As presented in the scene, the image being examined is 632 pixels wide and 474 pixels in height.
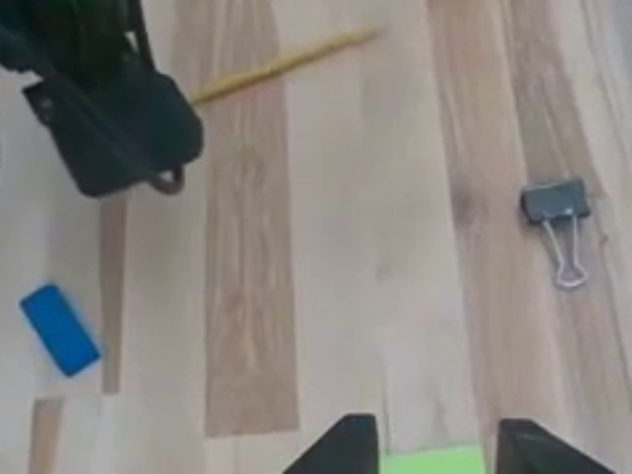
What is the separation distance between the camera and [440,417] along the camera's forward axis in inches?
16.37

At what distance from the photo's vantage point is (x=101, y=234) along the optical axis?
1.564ft

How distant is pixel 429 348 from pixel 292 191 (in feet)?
0.385

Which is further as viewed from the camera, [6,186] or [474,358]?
[6,186]

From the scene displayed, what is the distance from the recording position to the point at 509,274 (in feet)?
1.469

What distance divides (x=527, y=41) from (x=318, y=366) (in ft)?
0.770

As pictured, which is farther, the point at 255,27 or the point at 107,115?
the point at 255,27

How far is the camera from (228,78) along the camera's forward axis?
515mm

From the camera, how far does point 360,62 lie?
51.6 cm

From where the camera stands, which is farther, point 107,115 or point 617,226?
point 617,226

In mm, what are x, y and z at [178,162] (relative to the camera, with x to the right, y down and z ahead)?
(-60, -32, 389)

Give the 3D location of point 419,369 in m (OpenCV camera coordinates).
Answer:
(0.052, 0.067, 0.428)

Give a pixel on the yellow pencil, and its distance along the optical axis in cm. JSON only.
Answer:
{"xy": [289, 59], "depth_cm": 51.8}

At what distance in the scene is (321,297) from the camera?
1.475 ft

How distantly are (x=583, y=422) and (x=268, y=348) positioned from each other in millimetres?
161

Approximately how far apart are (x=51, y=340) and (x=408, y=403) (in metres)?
0.186

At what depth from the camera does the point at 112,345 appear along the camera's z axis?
447 millimetres

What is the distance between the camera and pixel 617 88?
1.622ft
